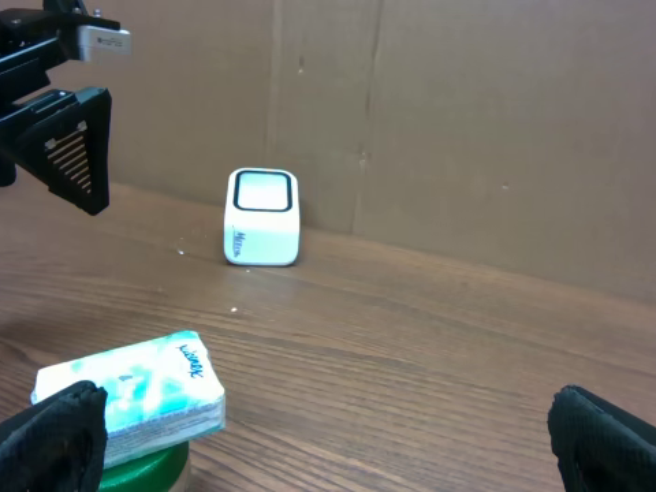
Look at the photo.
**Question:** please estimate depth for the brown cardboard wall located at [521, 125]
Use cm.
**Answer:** About 53.0 cm.

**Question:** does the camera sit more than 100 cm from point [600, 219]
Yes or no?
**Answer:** no

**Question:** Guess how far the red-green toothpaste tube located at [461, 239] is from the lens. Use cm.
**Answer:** I don't see a red-green toothpaste tube.

